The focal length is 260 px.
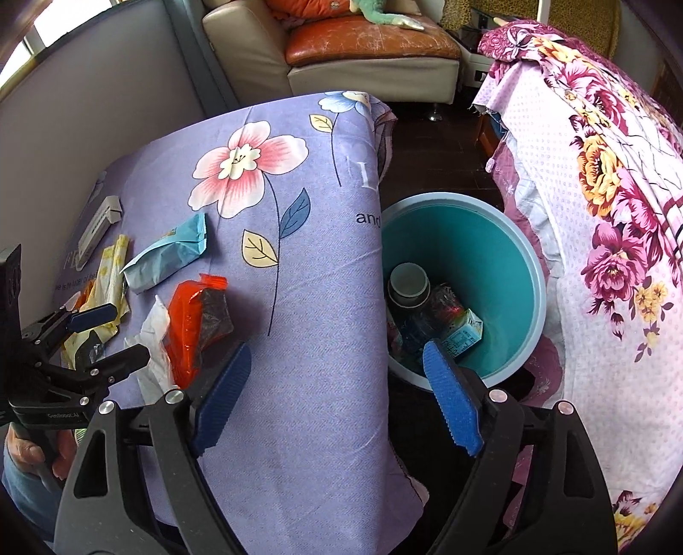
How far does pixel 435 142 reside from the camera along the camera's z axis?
92.6 cm

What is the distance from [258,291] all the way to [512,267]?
312 mm

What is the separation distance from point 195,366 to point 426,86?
1.083 m

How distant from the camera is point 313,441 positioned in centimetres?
17.3

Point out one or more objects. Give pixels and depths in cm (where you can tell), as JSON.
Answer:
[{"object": "grey cap", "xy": [410, 286], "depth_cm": 40.9}, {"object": "pink floral bedspread", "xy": [619, 214]}, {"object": "small light blue carton", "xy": [465, 333], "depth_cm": 36.2}]

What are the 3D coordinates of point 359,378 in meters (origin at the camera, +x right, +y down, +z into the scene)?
(0.016, 0.077, 0.186)

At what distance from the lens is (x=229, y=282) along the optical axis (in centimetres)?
23.6

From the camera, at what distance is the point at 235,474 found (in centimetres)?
16.6

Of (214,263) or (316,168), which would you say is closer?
(214,263)

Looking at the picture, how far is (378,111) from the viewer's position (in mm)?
371

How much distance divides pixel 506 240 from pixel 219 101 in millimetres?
1060

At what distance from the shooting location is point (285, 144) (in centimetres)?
30.1

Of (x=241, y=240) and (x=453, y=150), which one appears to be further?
(x=453, y=150)

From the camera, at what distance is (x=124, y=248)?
26.7 cm

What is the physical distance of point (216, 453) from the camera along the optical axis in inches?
6.91

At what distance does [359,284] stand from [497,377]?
0.562 ft

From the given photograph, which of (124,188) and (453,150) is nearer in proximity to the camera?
(124,188)

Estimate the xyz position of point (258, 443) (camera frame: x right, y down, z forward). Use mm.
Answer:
(-65, 138, 176)
